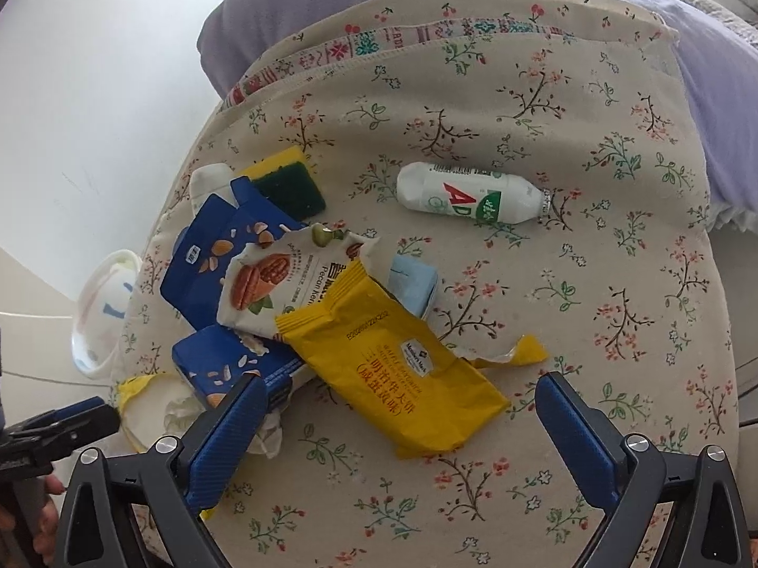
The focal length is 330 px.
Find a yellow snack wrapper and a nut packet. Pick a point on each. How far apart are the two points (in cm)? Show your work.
Yellow snack wrapper: pixel (378, 355), depth ≈ 16.8 cm
Nut packet: pixel (275, 280), depth ≈ 18.5 cm
Offset in the image plane ≈ 7.5 cm
Depth offset = 18.5 - 16.8 = 1.7 cm
Distance = √(offset in the image plane² + depth offset²) = √(7.5² + 1.7²) = 7.7 cm
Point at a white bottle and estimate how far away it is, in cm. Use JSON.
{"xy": [486, 196], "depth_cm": 22.3}
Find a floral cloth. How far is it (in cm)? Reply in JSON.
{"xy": [577, 106], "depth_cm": 20.5}
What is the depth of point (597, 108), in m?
0.204
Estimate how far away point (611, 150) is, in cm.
19.1
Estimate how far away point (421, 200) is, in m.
0.238
